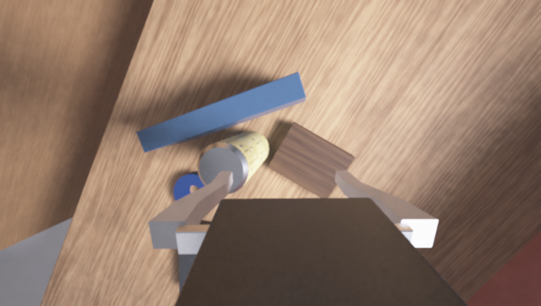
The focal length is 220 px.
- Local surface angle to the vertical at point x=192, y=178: 89 degrees
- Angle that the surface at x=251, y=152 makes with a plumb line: 0 degrees
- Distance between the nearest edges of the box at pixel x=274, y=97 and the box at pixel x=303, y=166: 2.2 centimeters
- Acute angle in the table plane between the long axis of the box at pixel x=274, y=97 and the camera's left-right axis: 18 degrees
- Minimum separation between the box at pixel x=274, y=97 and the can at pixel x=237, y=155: 1.5 centimeters
